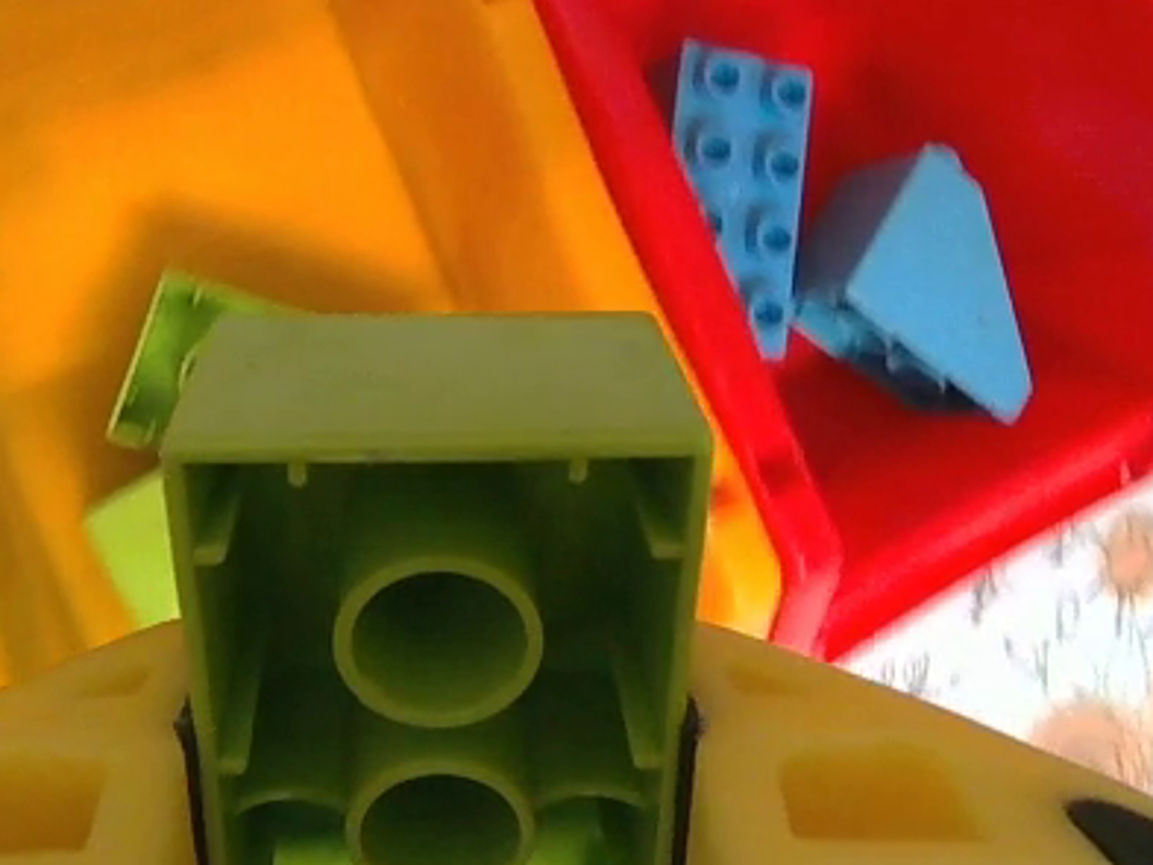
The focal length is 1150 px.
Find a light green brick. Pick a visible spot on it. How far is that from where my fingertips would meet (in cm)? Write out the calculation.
Where the fingertips would meet: pixel (436, 683), depth ≈ 9.4 cm
Light green brick: pixel (435, 529), depth ≈ 7.2 cm
Ahead = object depth - fingertip depth = 7.2 - 9.4 = -2.2 cm
Right of the fingertips ≈ -0.1 cm
Down from the fingertips ≈ -1.8 cm
Straight-line distance = √(ahead² + right² + down²) = √((-2.2)² + (-0.1)² + (-1.8)²) = 2.8 cm
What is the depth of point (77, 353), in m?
0.23
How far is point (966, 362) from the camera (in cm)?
23.7
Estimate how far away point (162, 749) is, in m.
0.07
